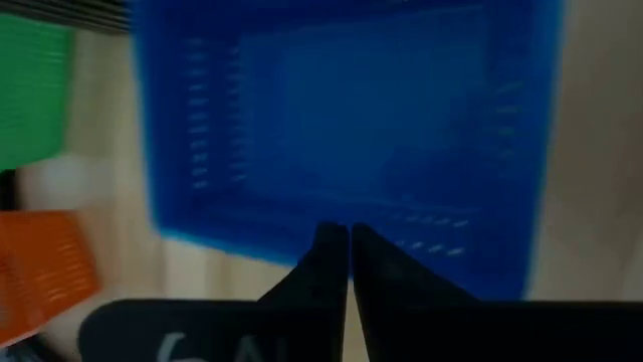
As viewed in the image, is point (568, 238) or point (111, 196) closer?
point (568, 238)

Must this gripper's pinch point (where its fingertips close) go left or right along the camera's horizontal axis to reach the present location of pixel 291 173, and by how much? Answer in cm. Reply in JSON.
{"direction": "left", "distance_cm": 2.9}

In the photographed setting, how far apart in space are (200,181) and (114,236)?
0.181 metres

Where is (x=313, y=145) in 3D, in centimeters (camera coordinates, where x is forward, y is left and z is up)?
(18.6, 0.6, 2.2)

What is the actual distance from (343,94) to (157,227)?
0.380 feet

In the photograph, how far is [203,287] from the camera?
25.5 centimetres

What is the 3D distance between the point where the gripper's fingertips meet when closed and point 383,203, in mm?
69

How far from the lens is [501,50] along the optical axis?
14.1cm

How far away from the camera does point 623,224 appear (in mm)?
140

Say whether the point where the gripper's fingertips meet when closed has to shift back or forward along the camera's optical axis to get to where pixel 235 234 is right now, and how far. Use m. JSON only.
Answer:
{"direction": "forward", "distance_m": 0.045}

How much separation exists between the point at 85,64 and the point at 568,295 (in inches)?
14.96

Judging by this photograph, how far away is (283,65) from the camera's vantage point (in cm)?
18.5

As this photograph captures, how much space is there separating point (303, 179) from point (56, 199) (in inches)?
11.67

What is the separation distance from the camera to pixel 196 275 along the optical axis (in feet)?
0.841

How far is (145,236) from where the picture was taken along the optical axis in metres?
0.277

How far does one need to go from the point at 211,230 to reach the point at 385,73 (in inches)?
4.58

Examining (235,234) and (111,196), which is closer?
(235,234)

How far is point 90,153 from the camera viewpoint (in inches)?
11.57

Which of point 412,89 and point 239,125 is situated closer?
point 412,89

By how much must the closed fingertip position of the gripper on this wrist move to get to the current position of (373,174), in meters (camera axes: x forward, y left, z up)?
(0.066, -0.016, 0.024)

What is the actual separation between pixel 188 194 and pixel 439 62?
0.141m

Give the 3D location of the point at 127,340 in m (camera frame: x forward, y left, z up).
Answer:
(0.034, 0.021, -0.016)

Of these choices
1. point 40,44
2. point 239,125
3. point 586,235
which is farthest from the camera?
point 40,44

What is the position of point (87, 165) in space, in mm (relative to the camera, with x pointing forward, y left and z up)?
(299, 219, 17)

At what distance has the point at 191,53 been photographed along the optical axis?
0.531 feet

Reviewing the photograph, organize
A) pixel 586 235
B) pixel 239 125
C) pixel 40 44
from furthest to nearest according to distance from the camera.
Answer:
pixel 40 44, pixel 239 125, pixel 586 235

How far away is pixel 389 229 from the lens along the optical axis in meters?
0.158
